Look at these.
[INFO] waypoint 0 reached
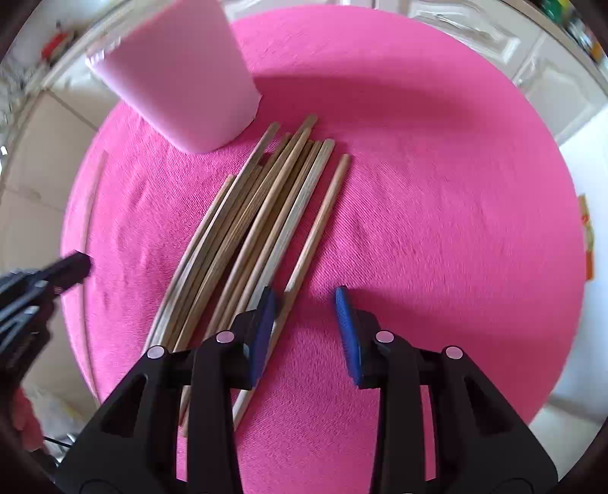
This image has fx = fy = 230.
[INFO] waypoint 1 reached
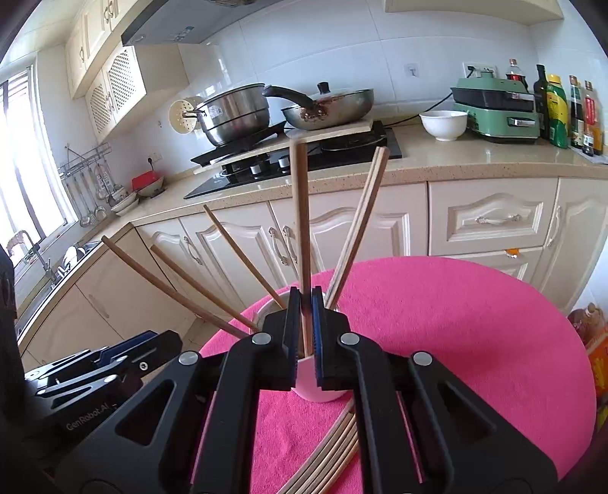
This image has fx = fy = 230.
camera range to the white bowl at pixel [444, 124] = 0.498 m.
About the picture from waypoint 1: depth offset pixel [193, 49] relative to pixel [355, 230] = 0.693 m.
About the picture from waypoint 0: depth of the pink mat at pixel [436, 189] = 0.130 m.
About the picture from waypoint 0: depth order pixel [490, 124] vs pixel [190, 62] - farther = Pixel [490, 124].
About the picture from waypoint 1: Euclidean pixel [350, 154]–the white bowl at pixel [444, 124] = 0.286 m.
